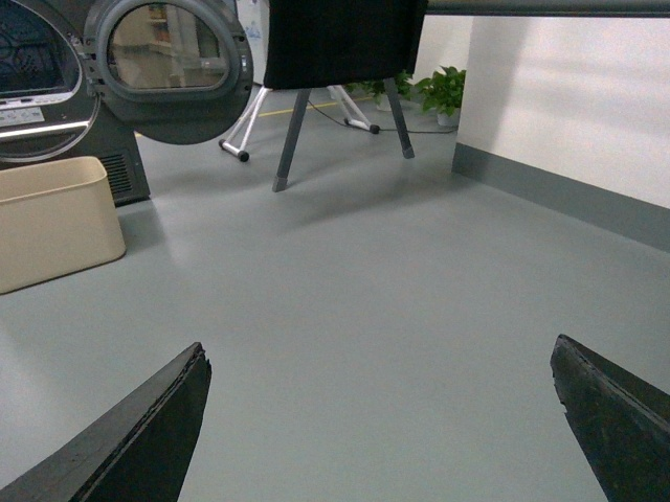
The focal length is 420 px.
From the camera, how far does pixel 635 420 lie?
2.90 inches

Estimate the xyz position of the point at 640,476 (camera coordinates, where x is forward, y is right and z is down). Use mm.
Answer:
(74, 55, 40)

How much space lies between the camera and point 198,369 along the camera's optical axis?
9.4 cm

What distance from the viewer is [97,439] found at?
6.9 centimetres

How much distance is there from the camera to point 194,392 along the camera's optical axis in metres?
0.090

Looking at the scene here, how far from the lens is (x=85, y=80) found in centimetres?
118.5

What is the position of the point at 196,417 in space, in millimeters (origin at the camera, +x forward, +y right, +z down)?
(91, -30, 35)

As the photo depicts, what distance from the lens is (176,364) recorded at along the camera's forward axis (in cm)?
8.6

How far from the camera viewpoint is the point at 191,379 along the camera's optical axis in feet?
0.289

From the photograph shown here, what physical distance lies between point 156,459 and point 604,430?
0.086 m

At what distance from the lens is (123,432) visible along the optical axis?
0.228 feet

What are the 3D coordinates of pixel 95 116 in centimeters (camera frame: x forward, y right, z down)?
(122.6, -71.1, -41.4)

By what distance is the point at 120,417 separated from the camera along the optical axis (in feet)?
0.241
